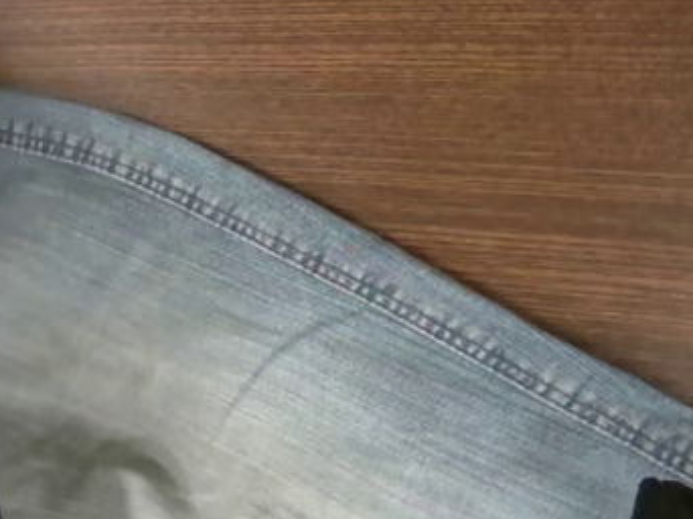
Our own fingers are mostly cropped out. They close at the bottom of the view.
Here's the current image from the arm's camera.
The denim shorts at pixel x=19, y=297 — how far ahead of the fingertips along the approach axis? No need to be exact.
Approximately 0.16m.
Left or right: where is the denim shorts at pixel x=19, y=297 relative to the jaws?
Left, as far as I can tell.
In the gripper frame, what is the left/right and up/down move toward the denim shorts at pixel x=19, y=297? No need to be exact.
The gripper should go 0.13m left and 0.05m down.
